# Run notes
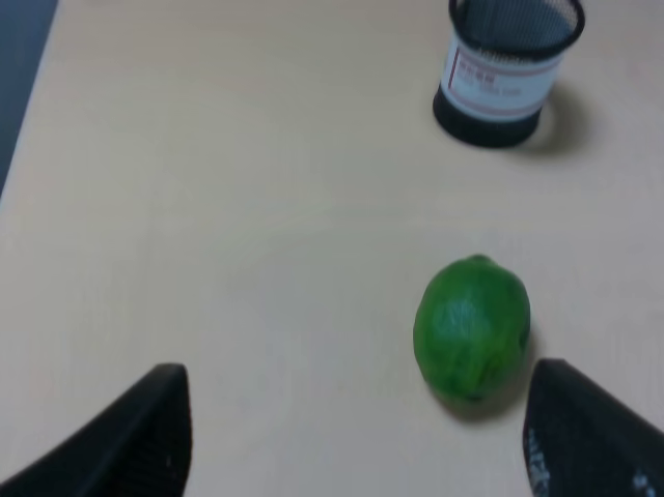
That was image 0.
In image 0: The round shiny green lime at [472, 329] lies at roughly 31.6 centimeters from the camera.
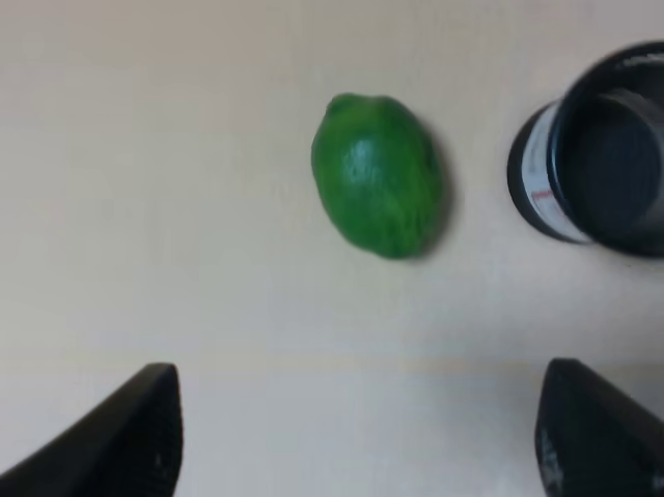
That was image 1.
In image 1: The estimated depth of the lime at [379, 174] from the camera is 27.2 centimeters.
